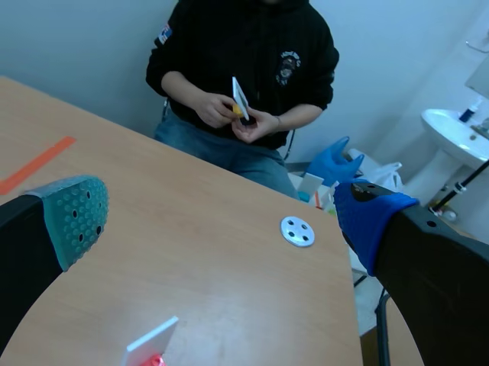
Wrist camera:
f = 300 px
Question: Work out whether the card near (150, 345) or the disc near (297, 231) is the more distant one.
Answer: The disc

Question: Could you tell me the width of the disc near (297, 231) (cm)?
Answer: 7.6 centimetres

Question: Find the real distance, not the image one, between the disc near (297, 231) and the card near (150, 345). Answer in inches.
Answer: 14.3 inches

